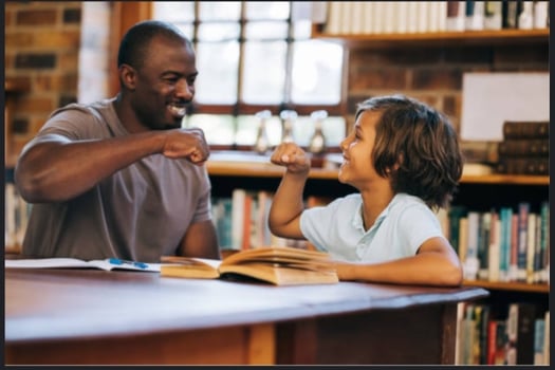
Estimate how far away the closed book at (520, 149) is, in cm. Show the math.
Endpoints: (498, 148), (549, 147)
True size ~ 15.9 cm
Size in pixels = sqrt((549 - 498)**2 + (148 - 147)**2) = 51 px
Focal length ~ 1560 px
Distance = focal length * true size / size in pixels = 1560 * 15.9 / 51 = 486.4 cm
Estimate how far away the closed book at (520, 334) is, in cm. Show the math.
Endpoints: (521, 303), (519, 364)
True size ~ 19.2 cm
Size in pixels = sqrt((521 - 519)**2 + (364 - 303)**2) = 61 px
Distance = focal length * true size / size in pixels = 1560 * 19.2 / 61 = 491.0 cm
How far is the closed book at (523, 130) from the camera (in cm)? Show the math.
Endpoints: (502, 130), (549, 130)
True size ~ 14.5 cm
Size in pixels = 549 - 502 = 47 px
Distance = focal length * true size / size in pixels = 1560 * 14.5 / 47 = 481.3 cm
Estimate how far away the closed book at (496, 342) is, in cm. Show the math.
Endpoints: (498, 320), (496, 364)
True size ~ 13.9 cm
Size in pixels = sqrt((498 - 496)**2 + (364 - 320)**2) = 44 px
Distance = focal length * true size / size in pixels = 1560 * 13.9 / 44 = 492.8 cm
